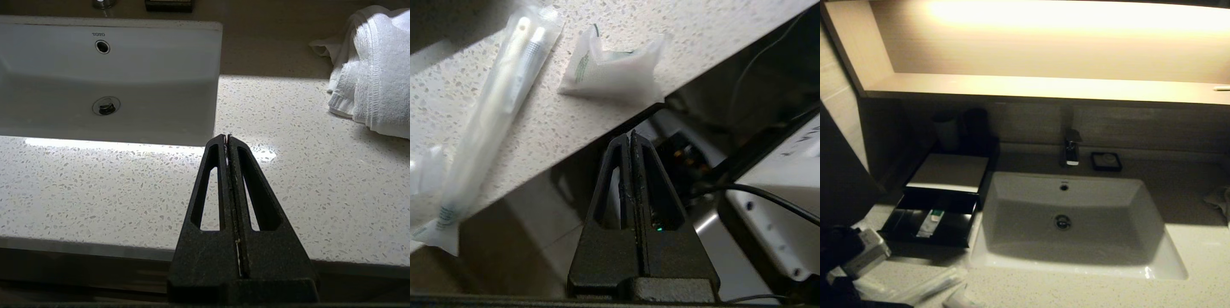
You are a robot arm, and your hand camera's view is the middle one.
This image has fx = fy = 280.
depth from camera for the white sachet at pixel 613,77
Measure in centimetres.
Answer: 25.0
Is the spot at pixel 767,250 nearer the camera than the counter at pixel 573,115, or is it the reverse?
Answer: counter at pixel 573,115
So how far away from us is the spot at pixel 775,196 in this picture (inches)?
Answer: 11.0
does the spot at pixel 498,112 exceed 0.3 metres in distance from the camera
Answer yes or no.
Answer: No.
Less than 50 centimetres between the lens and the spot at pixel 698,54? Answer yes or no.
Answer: Yes.
